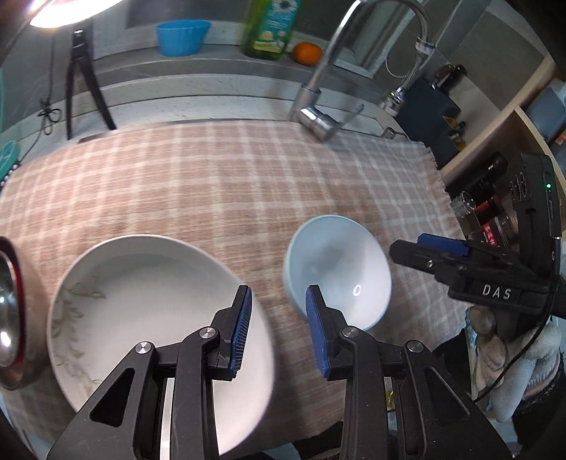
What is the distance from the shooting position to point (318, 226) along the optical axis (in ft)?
0.648

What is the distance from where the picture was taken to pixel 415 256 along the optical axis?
13.5 centimetres

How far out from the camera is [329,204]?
11.20 inches

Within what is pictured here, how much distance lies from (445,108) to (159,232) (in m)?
0.678

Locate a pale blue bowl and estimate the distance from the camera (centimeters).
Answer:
[339,272], 21.5 centimeters

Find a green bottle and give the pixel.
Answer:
(268,28)

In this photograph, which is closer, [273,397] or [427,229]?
[273,397]

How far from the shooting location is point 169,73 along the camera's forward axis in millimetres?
297

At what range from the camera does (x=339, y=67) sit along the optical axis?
0.481 m

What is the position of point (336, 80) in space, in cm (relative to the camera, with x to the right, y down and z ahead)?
(14.2, -37.9, 42.3)

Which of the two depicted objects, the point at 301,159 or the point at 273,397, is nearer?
the point at 273,397

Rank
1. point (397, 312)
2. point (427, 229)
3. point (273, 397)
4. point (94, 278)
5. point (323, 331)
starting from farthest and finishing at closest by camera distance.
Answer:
point (427, 229), point (397, 312), point (273, 397), point (94, 278), point (323, 331)

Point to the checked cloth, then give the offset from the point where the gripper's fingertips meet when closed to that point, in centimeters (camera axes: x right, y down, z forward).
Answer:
(212, 191), offset (-7.6, -8.5, 10.6)

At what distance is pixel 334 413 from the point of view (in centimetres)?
17.3

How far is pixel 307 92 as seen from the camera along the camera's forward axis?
29.3 cm

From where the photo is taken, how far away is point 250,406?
122mm

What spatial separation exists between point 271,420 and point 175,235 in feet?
0.693

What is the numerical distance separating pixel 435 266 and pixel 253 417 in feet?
0.543

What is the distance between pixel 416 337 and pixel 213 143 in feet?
1.326

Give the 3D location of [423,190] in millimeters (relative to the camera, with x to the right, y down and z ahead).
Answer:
(326, -101, 406)
